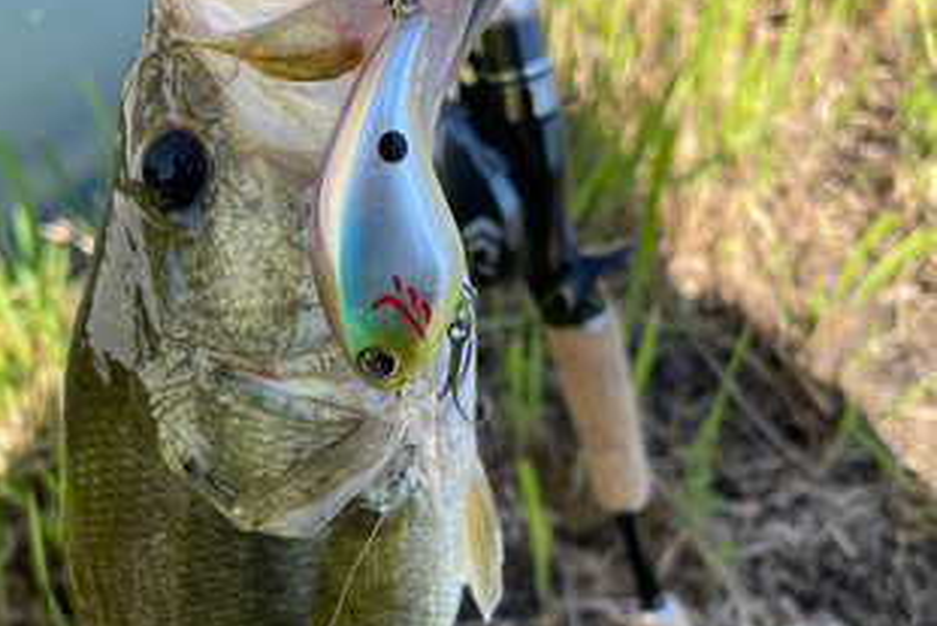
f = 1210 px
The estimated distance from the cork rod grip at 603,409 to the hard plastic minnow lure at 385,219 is 8 inches.
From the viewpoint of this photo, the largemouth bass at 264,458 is 10 inches away.
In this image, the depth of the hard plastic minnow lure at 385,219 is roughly 8 inches.
